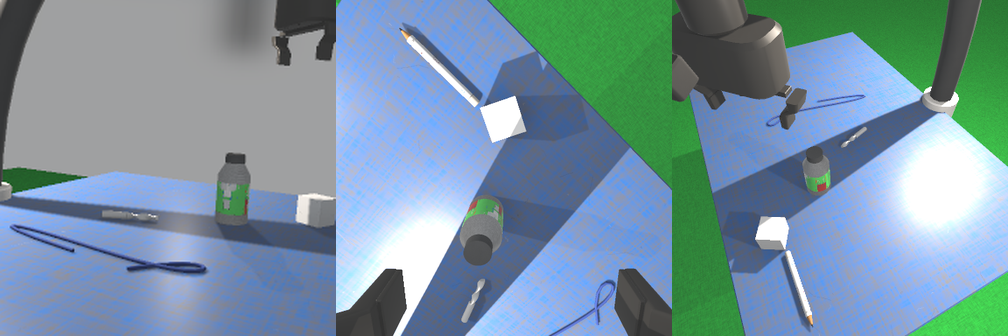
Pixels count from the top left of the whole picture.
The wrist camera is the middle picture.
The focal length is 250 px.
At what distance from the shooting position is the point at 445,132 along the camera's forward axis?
13.13 inches

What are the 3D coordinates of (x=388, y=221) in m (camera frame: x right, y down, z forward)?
(-0.169, 0.078, 0.370)

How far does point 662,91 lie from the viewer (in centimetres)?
114.1

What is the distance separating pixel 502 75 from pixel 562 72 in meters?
0.914

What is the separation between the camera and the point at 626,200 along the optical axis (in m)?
0.355

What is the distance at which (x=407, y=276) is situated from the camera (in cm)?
39.5

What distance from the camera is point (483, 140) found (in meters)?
0.336

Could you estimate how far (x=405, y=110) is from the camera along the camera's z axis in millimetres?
327

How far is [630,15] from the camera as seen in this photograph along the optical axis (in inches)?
41.78

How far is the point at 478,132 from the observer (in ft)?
1.092

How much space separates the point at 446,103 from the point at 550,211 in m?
0.206

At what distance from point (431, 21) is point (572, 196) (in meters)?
0.287

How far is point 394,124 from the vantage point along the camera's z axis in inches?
13.08

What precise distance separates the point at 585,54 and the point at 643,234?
3.167 ft

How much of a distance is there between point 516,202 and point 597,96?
0.973m

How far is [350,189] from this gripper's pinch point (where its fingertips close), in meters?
0.332

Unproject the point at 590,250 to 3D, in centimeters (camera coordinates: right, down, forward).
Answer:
(13.1, 12.5, 37.8)

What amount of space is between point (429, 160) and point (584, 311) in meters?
0.345

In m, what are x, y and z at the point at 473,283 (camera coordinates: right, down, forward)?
(-0.048, 0.181, 0.397)
